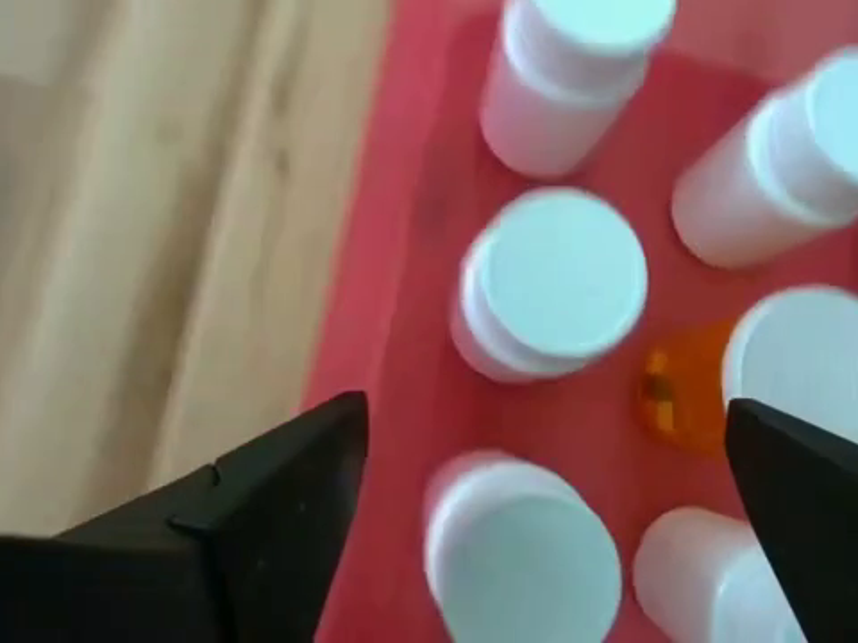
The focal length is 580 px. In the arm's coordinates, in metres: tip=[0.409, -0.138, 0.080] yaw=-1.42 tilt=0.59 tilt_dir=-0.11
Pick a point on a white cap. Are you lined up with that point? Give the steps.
White cap: at (815, 359)
Going straight down, the gripper lands at: (496, 438)
Offset right in the image ≈ 0.063 m
Offset up in the image ≈ 0.016 m
Image right, in the arm's axes = (cos(yaw), sin(yaw)) = (cos(-1.42), sin(-1.42)) = (0.150, -0.989)
Image up, in the arm's axes = (-sin(yaw), cos(yaw)) = (0.989, 0.150)
Move = offset right × image right + offset up × image up = 0.063 × (0.150, -0.989) + 0.016 × (0.989, 0.150) = (0.025, -0.060) m
Target = tip + move = (0.409, -0.138) + (0.025, -0.060) = (0.434, -0.198) m
Length of the move = √(0.025² + (-0.060)²) = 0.065 m
Lined up (within 0.02 m)? 0.065 ≥ 0.02, so no
